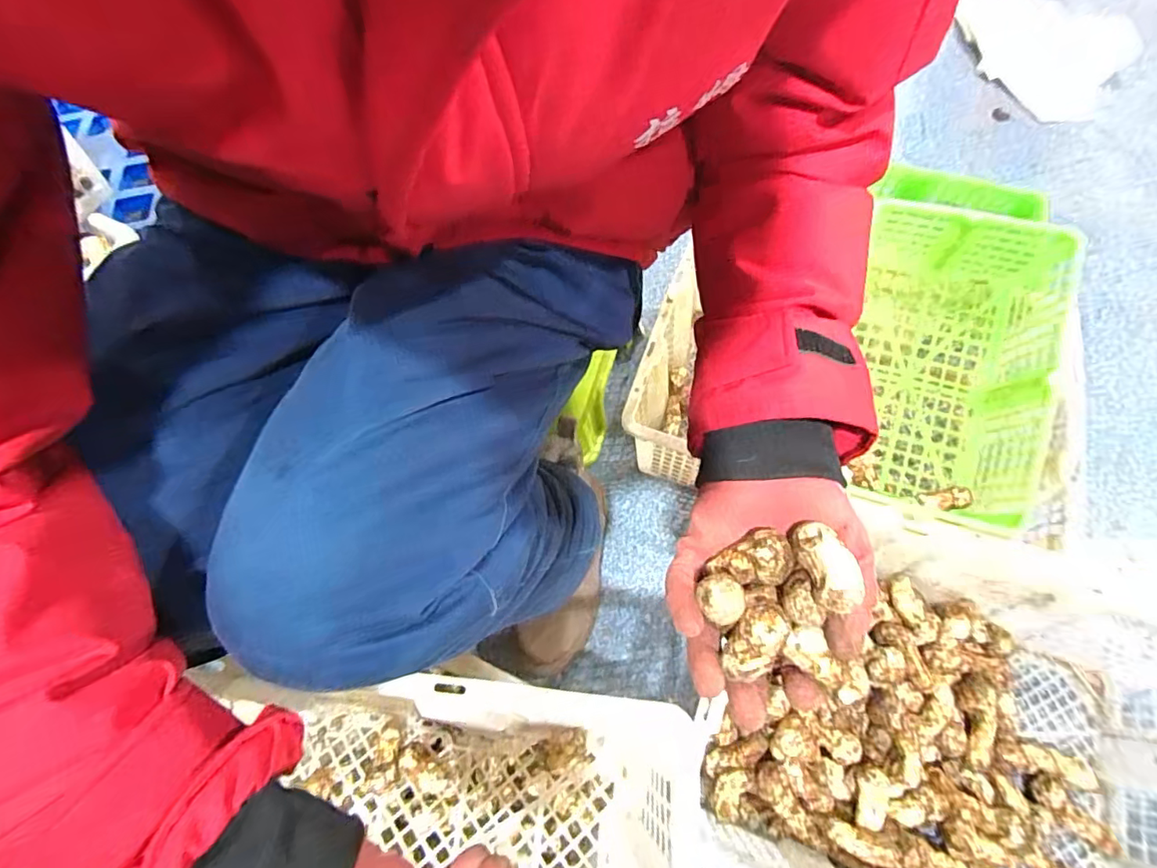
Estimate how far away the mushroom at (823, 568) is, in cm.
27.0
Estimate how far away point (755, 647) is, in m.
0.26
